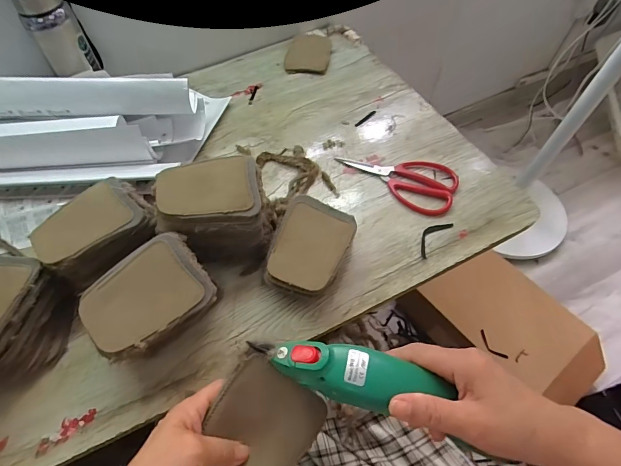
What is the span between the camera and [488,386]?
10.65 inches

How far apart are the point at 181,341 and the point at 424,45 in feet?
3.703

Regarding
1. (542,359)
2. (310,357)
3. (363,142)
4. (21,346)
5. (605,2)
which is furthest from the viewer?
(605,2)

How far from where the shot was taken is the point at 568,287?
1.152m

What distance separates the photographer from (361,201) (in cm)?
58.6

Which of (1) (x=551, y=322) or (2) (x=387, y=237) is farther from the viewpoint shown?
(1) (x=551, y=322)

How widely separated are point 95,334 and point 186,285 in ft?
0.333

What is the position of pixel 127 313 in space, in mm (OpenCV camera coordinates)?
(-196, 85, 384)

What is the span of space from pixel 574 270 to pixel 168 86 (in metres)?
1.225

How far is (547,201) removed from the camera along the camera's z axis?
1.186m

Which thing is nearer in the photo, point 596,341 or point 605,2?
point 596,341

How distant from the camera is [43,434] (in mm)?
397

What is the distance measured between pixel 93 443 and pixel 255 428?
22.1 centimetres

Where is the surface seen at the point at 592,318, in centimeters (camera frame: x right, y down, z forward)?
(79.6, 24.2, 111.6)

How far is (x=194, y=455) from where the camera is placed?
0.862 ft

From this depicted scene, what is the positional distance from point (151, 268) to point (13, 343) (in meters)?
0.178

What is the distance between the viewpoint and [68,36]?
1.859ft

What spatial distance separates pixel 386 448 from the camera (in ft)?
1.398

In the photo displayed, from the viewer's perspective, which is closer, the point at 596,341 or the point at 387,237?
the point at 387,237

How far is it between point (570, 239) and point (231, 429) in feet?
4.187

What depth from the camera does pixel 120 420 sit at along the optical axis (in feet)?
1.342

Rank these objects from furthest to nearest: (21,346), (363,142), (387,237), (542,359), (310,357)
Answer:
(542,359), (363,142), (387,237), (21,346), (310,357)

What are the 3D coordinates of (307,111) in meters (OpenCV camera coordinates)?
(-0.009, -0.232, 0.707)
